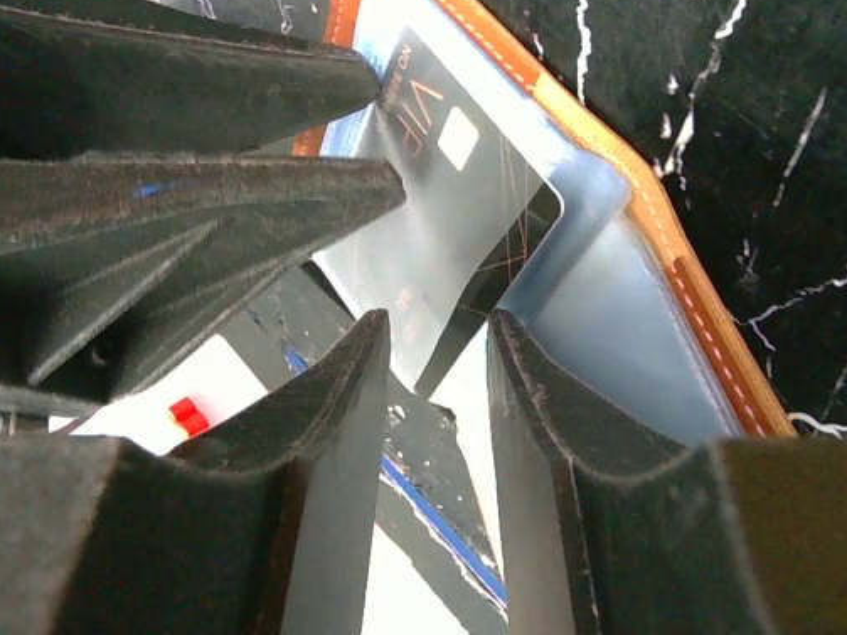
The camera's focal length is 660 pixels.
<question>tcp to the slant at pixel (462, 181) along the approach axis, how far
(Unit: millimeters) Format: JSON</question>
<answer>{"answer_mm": 16}</answer>
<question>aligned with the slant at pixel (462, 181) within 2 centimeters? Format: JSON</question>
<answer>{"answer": false}</answer>
